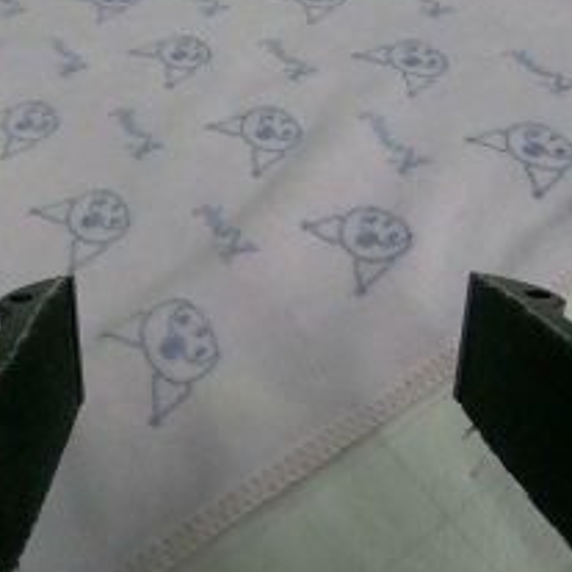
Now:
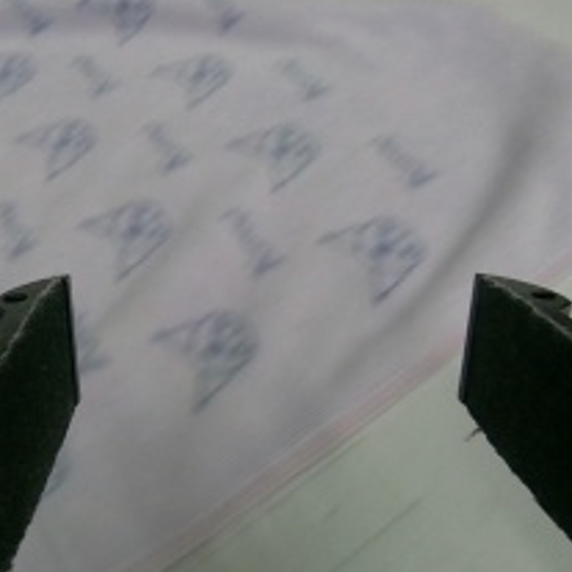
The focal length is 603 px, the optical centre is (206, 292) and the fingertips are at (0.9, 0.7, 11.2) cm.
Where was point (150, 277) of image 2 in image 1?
[289, 172]
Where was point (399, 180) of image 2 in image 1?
[540, 88]
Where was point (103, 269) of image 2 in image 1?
[236, 167]
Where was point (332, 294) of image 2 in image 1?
[488, 188]
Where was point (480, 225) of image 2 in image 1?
out of view
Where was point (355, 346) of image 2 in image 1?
[521, 236]
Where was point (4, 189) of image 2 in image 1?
[121, 96]
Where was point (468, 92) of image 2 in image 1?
out of view
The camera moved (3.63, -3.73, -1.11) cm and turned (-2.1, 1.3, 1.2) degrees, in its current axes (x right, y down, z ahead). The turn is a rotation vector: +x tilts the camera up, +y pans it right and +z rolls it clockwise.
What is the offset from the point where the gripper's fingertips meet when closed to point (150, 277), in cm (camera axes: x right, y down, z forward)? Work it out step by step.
Match in image 1: (289, 172)
Lens distortion: small
Without the rotation = (289, 172) rotated by (2.1, -1.3, -1.2) degrees = (273, 148)
Parallax in y = 148 - 277 = -129 px
Pixels from centre = 148 - 292 = -144 px
Depth = (focal length * move down - pixels from centre * move ahead) / parallax = (603 * (-3.73) - (-144) * (-1.11)) / (-129) = (-2249.19 - 159.84) / (-129) = -2409.03 / (-129) = 18.7 cm
Right of the camera = (x - centre x) * depth / focal length = (150 - 206) * 18.7 / 603 = -1.7 cm
Down from the camera = (y - centre y) * depth / focal length = (277 - 292) * 18.7 / 603 = -0.5 cm
Offset = (right, down, depth) - fingertips = (-1.7, -0.5, 18.7) - (0.9, 0.7, 11.2) = (-2.6, -1.2, 7.5) cm
Between the fingers? no
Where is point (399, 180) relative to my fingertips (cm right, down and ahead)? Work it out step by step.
Match in image 1: (540, 88)
Lens distortion: small
Without the rotation = (540, 88) rotated by (2.1, -1.3, -1.2) degrees = (522, 59)
Parallax in x = 522 - 399 = 123 px
Pixels from centre = 522 - 206 = 316 px
Depth = (focal length * move right - pixels from centre * move ahead) / parallax = (603 * 3.63 - 316 * (-1.11)) / 123 = (2188.89 - (-350.76)) / 123 = 2539.65 / 123 = 20.6 cm
Right of the camera = (x - centre x) * depth / focal length = (399 - 206) * 20.6 / 603 = 6.6 cm
Down from the camera = (y - centre y) * depth / focal length = (180 - 292) * 20.6 / 603 = -3.8 cm
Offset = (right, down, depth) - fingertips = (6.6, -3.8, 20.6) - (0.9, 0.7, 11.2) = (5.7, -4.5, 9.4) cm
Between the fingers? no
